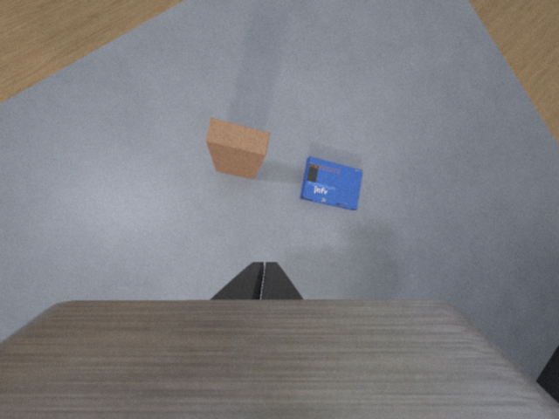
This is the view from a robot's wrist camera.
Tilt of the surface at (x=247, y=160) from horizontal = 90 degrees
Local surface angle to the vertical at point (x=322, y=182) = 90 degrees
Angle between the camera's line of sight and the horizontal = 77 degrees
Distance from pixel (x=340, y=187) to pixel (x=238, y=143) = 17.9 centimetres
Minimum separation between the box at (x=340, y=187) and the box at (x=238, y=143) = 7.0 centimetres
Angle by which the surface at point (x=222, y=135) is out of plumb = 90 degrees
